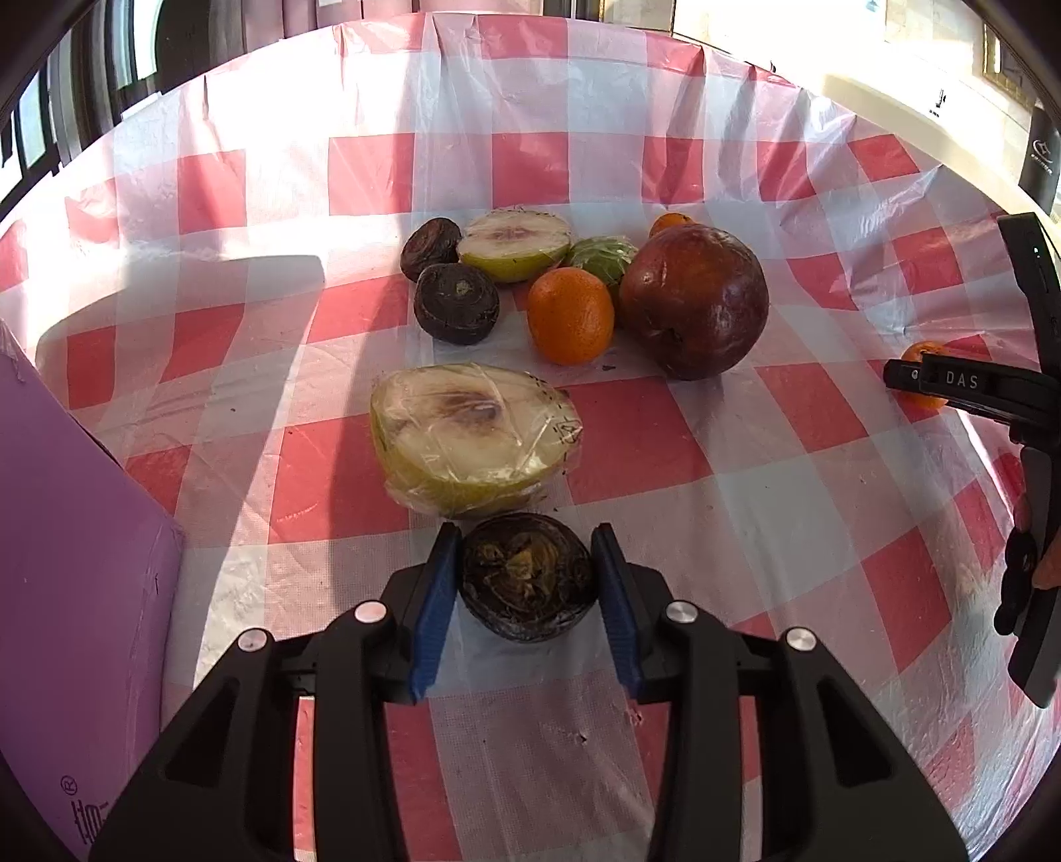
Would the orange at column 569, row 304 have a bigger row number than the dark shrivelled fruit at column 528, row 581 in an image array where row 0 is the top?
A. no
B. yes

A. no

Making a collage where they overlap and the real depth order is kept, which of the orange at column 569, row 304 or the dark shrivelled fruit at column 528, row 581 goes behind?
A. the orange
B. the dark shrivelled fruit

A. the orange

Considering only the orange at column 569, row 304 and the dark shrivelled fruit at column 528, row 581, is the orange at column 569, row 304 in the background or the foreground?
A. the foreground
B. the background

B. the background

